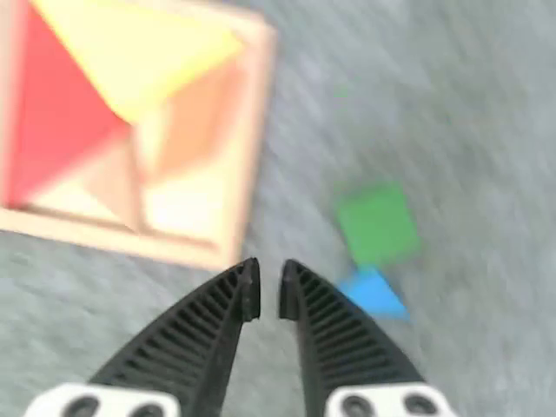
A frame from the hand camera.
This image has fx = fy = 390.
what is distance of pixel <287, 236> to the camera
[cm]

21.0 cm

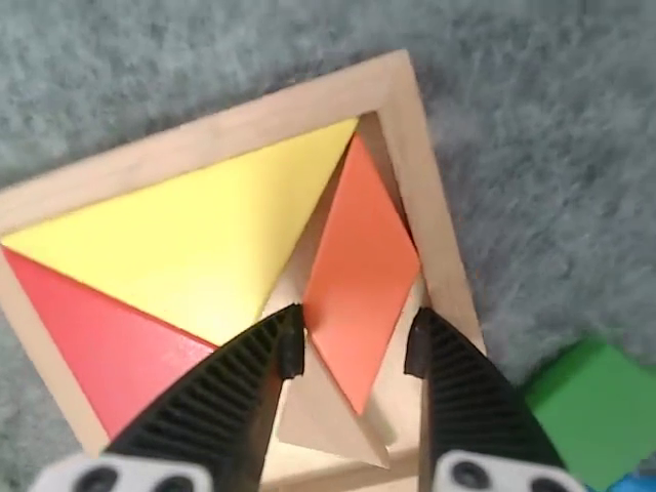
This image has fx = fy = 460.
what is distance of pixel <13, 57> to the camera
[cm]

11.4 cm

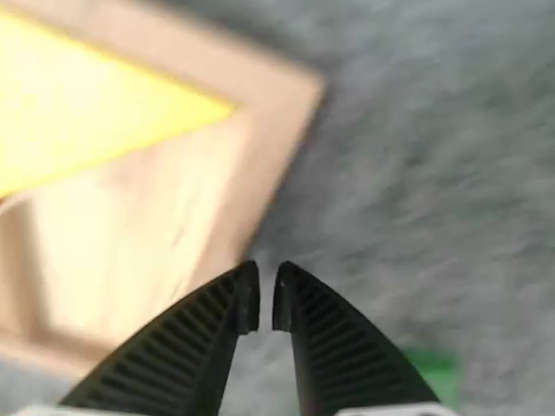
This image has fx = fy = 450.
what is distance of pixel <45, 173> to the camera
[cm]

10.8 cm

